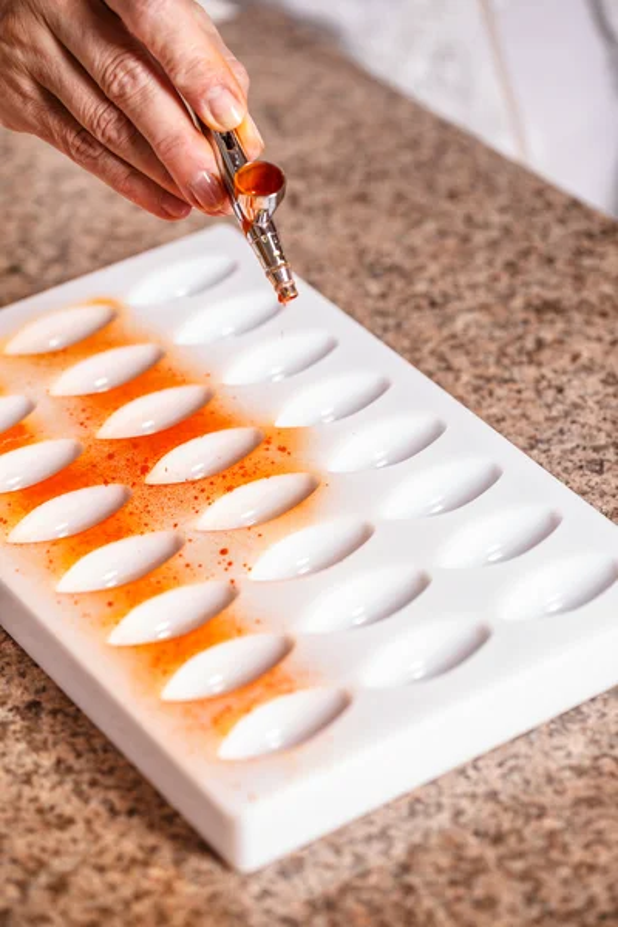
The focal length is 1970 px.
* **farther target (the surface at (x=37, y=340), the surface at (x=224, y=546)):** the surface at (x=37, y=340)
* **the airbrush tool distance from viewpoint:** 69.5 cm
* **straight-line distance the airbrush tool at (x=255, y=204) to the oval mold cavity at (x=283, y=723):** 18.9 cm
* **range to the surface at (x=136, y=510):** 69.4 cm
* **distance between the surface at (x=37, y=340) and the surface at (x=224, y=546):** 16.2 cm
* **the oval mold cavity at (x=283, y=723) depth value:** 61.8 cm
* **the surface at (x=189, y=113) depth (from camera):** 70.5 cm
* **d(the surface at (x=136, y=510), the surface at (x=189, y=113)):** 14.3 cm
